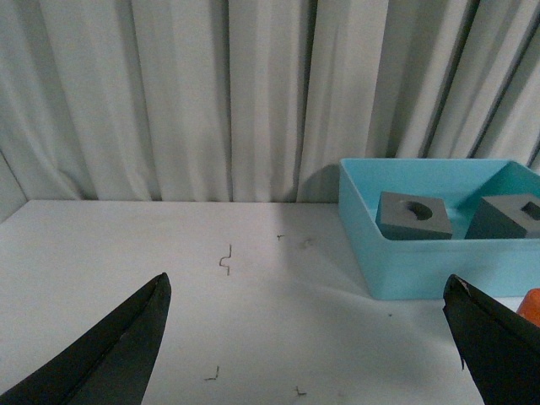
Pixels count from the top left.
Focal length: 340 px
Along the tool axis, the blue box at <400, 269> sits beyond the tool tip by 23.0 centimeters.
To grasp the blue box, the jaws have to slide right.
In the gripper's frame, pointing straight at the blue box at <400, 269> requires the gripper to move down.
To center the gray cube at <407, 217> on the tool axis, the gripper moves 17.9 centimeters right and 17.0 centimeters down.
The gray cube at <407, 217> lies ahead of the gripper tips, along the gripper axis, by 31.1 centimeters.
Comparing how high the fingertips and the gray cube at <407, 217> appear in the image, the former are lower.
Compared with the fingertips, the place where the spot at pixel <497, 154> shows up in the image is higher.
